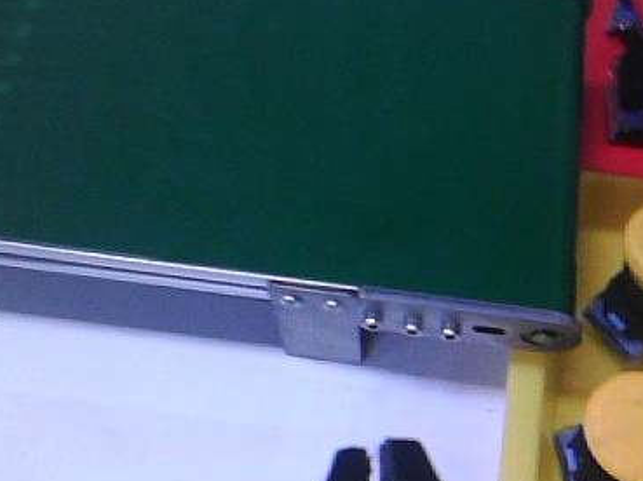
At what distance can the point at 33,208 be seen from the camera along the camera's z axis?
1.081ft

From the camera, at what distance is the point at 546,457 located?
328mm

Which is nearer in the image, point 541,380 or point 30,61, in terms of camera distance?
point 541,380

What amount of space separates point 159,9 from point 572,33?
0.563ft

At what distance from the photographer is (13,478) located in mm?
352

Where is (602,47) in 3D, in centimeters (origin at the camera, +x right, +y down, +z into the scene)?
(14.2, -9.7, 43.3)

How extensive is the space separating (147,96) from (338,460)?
26.9cm

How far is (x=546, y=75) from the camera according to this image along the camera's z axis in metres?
0.343

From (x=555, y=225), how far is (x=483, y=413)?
0.295 ft

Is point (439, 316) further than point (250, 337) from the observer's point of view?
No

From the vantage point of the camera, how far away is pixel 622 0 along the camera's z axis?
0.412m

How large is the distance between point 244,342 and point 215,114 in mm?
99

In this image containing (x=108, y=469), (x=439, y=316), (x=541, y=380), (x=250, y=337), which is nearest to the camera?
(x=439, y=316)

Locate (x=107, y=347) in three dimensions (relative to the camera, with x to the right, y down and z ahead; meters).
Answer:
(-0.092, 0.047, 0.377)

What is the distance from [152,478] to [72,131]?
0.141 m

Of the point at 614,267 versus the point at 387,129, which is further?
the point at 614,267

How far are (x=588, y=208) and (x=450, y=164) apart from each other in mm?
88

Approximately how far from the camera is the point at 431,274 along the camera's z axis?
1.005 feet

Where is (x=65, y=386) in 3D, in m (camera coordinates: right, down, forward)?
(-0.108, 0.062, 0.370)

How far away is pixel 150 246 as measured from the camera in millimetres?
319

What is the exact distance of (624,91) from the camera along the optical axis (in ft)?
1.249

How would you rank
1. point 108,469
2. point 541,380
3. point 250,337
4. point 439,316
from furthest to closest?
point 250,337 > point 108,469 > point 541,380 > point 439,316

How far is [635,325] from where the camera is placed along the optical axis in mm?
329
